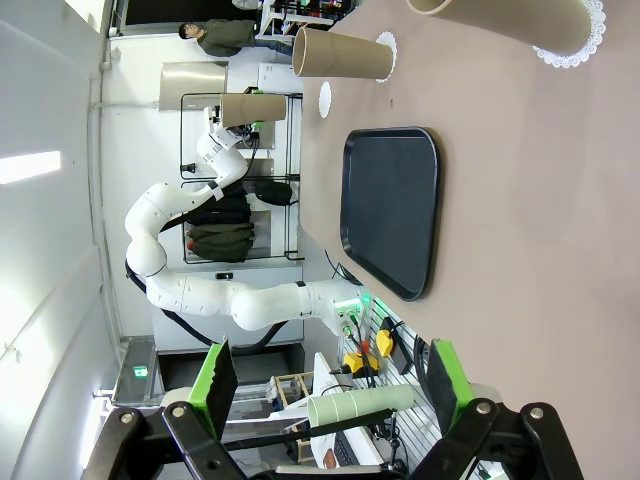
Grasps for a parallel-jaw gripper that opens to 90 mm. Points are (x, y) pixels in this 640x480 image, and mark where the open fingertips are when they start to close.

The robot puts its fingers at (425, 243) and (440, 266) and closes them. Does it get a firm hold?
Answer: Yes

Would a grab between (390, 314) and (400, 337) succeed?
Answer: No

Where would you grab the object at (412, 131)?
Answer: [[425, 220], [448, 215]]

